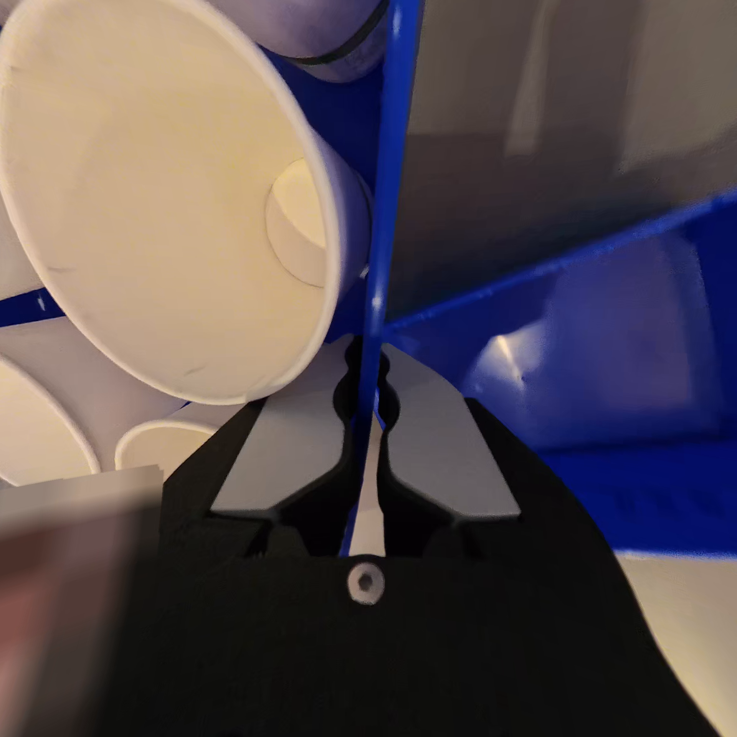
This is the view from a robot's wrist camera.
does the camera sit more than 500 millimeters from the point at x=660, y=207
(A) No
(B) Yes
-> (A)
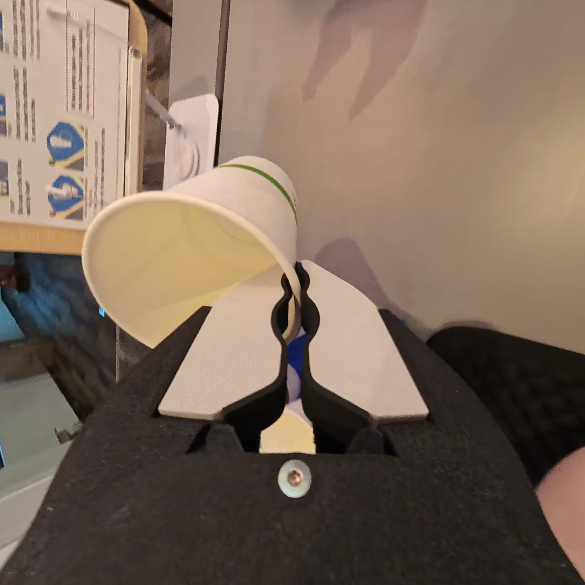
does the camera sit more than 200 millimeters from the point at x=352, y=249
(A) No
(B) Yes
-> (B)
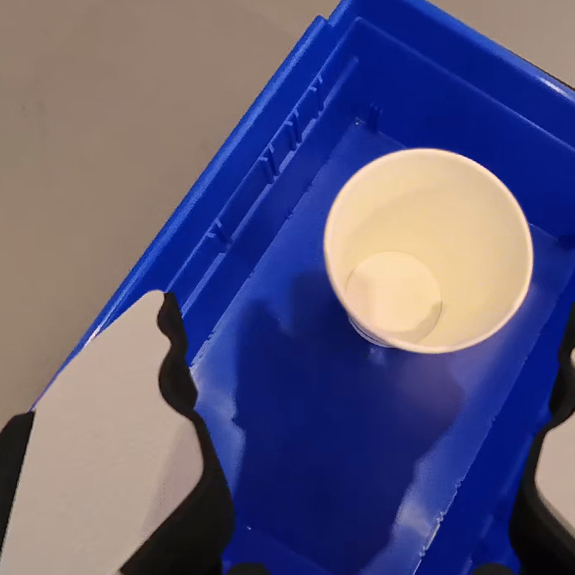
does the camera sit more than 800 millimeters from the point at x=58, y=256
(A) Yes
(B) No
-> (B)
